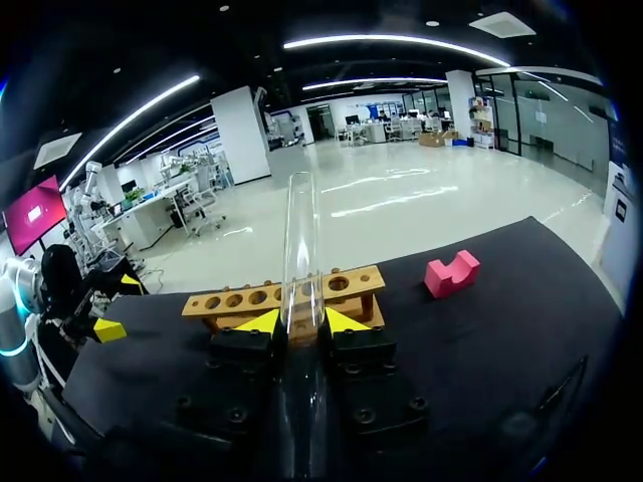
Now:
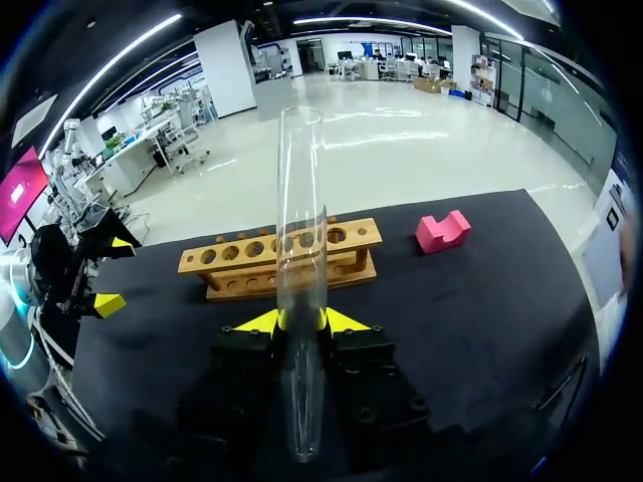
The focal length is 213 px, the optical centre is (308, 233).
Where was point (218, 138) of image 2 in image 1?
[234, 203]
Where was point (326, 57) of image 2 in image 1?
[335, 123]
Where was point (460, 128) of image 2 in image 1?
[466, 177]
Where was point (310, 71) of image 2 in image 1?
[321, 138]
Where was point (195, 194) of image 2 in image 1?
[210, 257]
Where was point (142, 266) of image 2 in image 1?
[147, 310]
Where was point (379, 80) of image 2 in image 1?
[386, 142]
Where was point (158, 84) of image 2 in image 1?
[177, 145]
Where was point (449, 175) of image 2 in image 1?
[460, 227]
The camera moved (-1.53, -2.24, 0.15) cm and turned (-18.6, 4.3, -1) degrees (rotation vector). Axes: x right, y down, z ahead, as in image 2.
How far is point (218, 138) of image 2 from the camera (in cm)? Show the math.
Match in image 1: (234, 203)
Lens distortion: too large to triangulate
Depth ≈ 318.8 cm
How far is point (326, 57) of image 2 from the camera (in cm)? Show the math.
Match in image 1: (335, 123)
Lens distortion: too large to triangulate
Depth ≈ 453.6 cm
